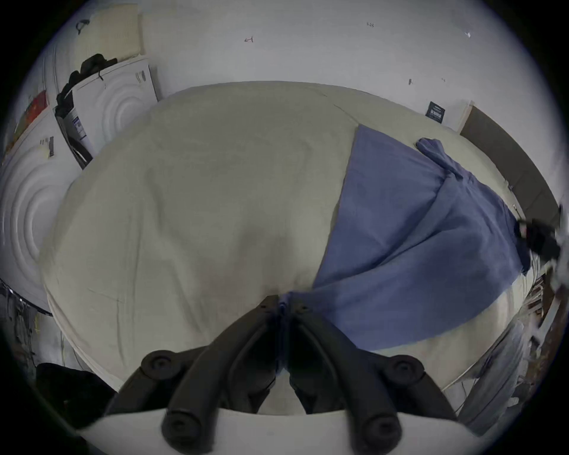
Determine whether pixel 164,318 is positioned at a distance of less than 4cm from the camera.

nope

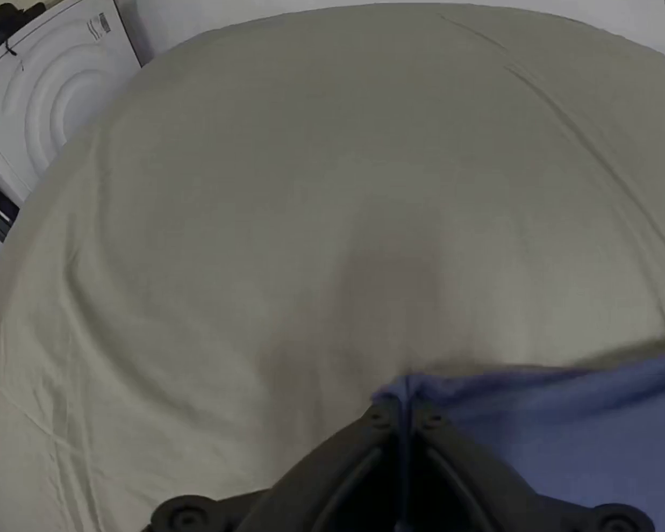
Determine whether pixel 576,115 is positioned at a distance of less than 9cm from the camera.

nope

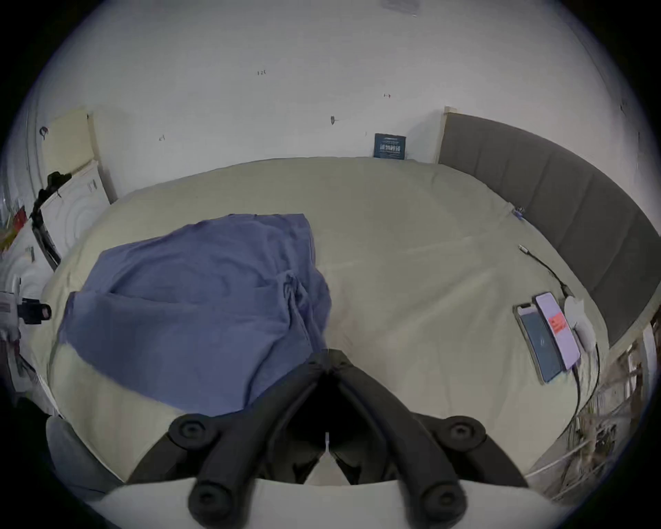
Determine whether pixel 178,221 is positioned at a distance of less than 20cm from the camera.

nope

